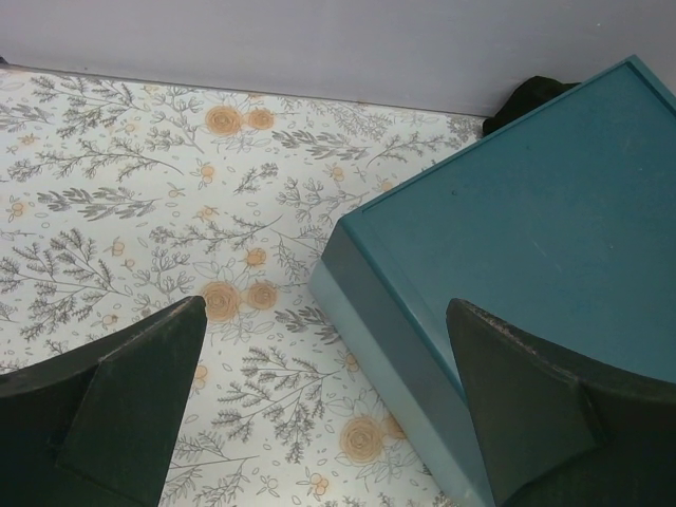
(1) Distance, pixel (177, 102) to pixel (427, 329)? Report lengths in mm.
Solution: 371 millimetres.
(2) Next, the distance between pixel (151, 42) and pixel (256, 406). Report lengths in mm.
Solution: 377 millimetres.
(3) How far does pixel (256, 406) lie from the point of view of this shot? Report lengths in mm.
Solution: 364 millimetres.
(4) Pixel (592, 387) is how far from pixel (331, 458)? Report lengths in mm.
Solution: 332 millimetres.
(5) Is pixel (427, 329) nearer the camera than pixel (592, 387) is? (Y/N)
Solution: N.
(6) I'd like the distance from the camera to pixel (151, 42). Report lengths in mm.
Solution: 423 millimetres.
